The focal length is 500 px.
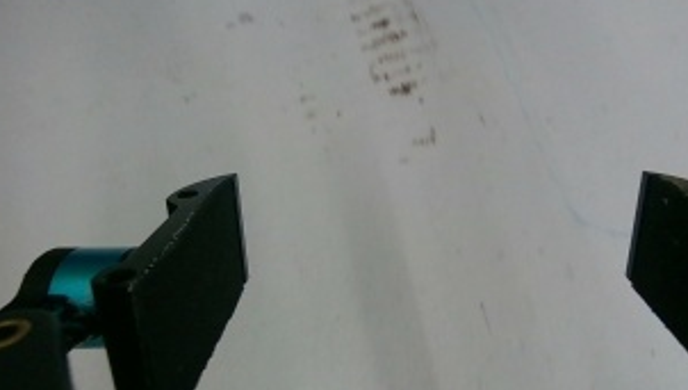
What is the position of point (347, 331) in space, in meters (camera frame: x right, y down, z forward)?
(0.002, 0.065, 0.240)

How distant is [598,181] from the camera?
0.858 feet

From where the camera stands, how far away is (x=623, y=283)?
245 millimetres

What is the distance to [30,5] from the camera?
0.299 metres

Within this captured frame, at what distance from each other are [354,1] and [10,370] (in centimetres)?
28.0

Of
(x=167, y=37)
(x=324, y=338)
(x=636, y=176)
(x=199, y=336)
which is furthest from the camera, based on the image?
(x=167, y=37)

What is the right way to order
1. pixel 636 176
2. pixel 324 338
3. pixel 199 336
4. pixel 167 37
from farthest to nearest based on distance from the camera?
pixel 167 37, pixel 636 176, pixel 324 338, pixel 199 336

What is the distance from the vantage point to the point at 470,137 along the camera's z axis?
0.884 ft

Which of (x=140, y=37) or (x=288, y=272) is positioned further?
(x=140, y=37)

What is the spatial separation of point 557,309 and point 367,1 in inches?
8.08

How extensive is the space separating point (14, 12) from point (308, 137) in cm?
19.0

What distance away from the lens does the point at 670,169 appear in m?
0.263

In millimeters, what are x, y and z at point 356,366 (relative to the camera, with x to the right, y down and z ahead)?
(6, 80, 236)

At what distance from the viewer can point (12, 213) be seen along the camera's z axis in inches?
10.30

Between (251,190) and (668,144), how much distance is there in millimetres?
235

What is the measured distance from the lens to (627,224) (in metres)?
0.254

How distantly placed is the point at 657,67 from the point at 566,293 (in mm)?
153

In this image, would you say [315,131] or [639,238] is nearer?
[639,238]

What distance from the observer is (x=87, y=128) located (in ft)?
0.901

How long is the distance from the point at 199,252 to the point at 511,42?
0.846 ft

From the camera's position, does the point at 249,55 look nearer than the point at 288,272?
No

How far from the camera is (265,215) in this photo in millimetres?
258

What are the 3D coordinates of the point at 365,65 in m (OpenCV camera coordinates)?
(0.013, -0.075, 0.284)
